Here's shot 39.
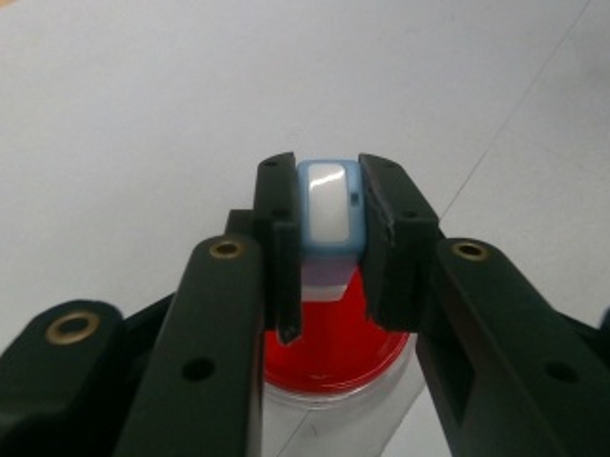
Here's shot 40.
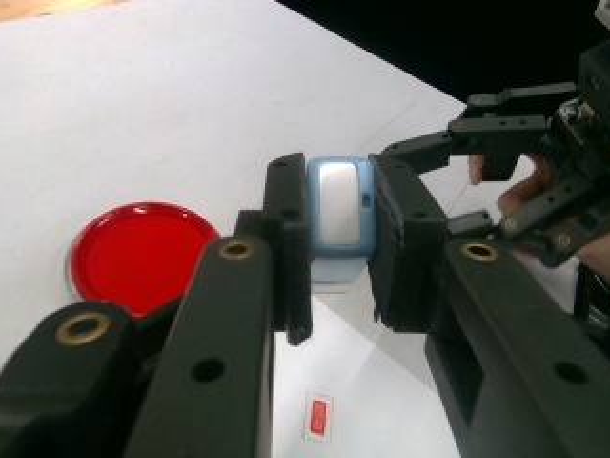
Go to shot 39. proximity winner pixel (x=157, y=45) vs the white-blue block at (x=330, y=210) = the white-blue block at (x=330, y=210)
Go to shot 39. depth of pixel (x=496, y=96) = 25.0cm
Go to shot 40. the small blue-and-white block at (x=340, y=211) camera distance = 10.2cm
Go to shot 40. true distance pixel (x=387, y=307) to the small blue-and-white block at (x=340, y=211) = 2.6cm
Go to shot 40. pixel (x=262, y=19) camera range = 50.7cm
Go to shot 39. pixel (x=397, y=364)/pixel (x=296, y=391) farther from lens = pixel (x=397, y=364)
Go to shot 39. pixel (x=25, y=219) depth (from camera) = 18.1cm
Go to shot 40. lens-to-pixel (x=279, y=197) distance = 9.4cm
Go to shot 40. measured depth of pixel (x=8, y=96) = 29.4cm
